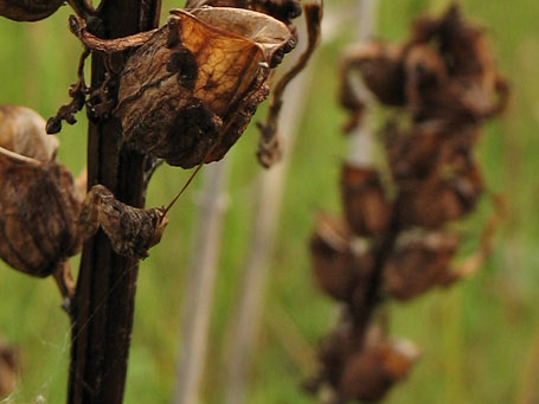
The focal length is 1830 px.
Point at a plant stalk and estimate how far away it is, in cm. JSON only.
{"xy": [135, 6], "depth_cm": 11.4}
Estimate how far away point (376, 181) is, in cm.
17.5
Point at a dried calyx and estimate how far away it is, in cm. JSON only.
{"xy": [201, 69], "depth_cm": 10.6}
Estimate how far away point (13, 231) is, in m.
0.123
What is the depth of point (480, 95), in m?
0.174
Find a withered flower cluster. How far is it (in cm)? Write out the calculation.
Position in the image: (403, 190)
Edge pixels: (348, 398), (451, 7)
Span in the image = √((451 − 348)² + (398 − 7)²) = 404 px
Real span ≈ 3.9 cm
Depth = focal length × real span / span in the image = 1830 × 3.9 / 404 = 17.7 cm
